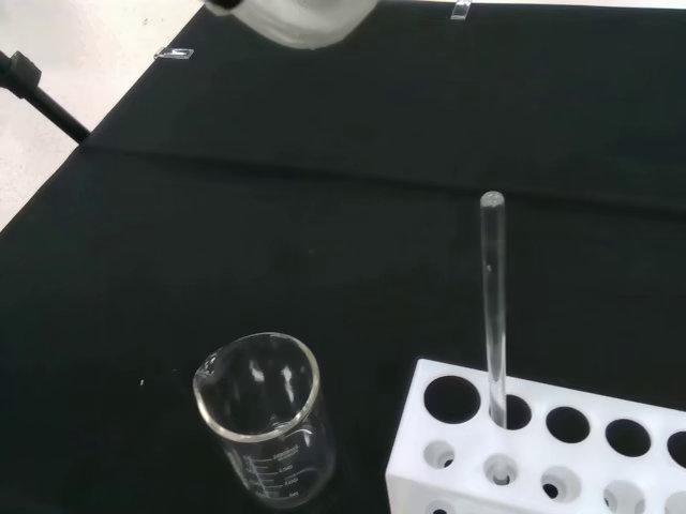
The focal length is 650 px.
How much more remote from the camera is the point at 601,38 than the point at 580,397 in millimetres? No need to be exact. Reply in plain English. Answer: Compared with the point at 580,397, the point at 601,38 is farther from the lens by 376 millimeters.
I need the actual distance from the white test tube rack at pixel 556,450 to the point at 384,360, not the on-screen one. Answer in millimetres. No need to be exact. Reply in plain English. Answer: In the real scene, the white test tube rack at pixel 556,450 and the point at 384,360 are separated by 168 millimeters, point to point.
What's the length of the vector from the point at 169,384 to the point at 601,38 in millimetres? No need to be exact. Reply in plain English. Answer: The distance of the point at 169,384 from the point at 601,38 is about 573 millimeters.
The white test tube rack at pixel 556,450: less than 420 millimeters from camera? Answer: Yes.
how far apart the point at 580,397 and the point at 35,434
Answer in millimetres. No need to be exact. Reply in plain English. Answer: Straight-line distance, the point at 580,397 to the point at 35,434: 363 millimeters.
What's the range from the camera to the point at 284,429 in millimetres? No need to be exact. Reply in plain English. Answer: The estimated depth of the point at 284,429 from the camera is 338 millimeters.
